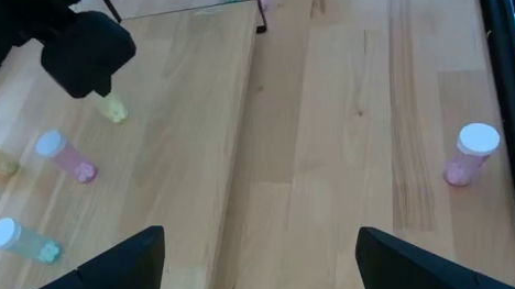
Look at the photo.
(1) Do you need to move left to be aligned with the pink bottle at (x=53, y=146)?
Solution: yes
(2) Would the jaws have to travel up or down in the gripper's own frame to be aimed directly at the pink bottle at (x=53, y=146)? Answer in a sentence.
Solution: For pointing at the pink bottle at (x=53, y=146), the required vertical shift in the gripper's own frame is down.
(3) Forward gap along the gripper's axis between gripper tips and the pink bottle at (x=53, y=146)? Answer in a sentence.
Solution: The fingertips would draw level with the pink bottle at (x=53, y=146) after a forward move of 8.8 inches.
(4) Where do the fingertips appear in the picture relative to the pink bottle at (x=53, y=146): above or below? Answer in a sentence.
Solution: The fingertips appear below the pink bottle at (x=53, y=146) in the picture.
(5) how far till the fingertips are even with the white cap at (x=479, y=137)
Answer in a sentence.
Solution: The fingertips would draw level with the white cap at (x=479, y=137) after a forward move of 6.7 inches.
